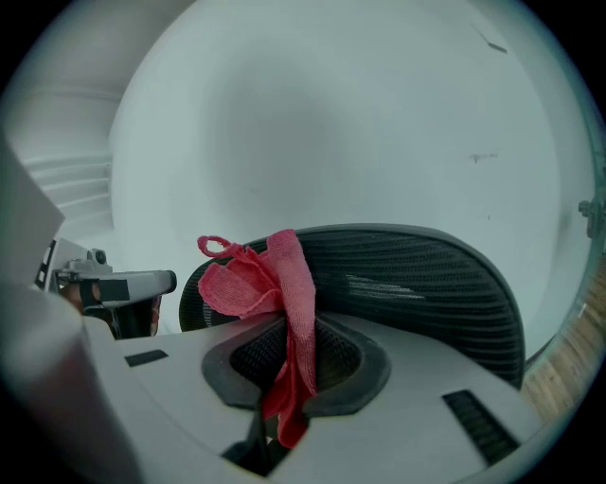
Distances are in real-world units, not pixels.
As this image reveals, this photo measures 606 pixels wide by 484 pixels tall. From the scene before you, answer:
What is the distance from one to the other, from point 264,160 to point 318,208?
12.1 centimetres

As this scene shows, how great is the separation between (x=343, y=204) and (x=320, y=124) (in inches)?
4.92

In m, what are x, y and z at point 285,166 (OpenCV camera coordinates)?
(-0.026, -0.112, 0.207)

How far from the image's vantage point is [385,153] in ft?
0.53

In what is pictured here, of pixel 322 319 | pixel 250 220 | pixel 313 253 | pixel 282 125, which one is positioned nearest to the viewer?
pixel 322 319

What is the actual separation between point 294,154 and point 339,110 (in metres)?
0.10

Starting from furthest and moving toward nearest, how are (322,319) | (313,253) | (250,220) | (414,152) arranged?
1. (250,220)
2. (414,152)
3. (313,253)
4. (322,319)

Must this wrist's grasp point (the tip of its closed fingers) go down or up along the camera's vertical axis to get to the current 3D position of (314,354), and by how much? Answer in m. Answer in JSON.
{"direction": "down", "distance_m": 0.033}

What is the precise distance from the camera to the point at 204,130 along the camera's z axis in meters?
0.23

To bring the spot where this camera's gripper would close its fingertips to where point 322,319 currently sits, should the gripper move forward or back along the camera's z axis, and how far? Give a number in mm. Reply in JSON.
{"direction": "back", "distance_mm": 24}

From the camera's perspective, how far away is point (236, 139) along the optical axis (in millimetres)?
219

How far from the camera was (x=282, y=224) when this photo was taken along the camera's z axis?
233mm

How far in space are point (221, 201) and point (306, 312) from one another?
272mm

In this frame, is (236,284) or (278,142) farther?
(278,142)

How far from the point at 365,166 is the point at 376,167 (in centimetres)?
1.6

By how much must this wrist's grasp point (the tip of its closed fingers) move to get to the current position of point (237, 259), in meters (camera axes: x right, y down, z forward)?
(-0.047, -0.036, 0.006)

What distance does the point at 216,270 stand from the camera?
11.1cm

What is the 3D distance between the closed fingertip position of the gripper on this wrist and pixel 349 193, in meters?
0.16

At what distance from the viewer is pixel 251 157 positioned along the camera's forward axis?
8.64 inches

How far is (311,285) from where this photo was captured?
92 millimetres

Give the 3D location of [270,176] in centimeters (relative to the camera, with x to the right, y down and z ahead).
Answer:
(-5.2, -10.2, 21.9)

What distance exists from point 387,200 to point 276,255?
172 mm

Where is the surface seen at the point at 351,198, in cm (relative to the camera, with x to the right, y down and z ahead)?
(7.0, -5.7, 19.3)

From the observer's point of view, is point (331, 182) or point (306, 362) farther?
point (331, 182)

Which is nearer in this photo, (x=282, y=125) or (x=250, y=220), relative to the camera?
(x=282, y=125)

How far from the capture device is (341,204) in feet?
0.65

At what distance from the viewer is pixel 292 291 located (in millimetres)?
91
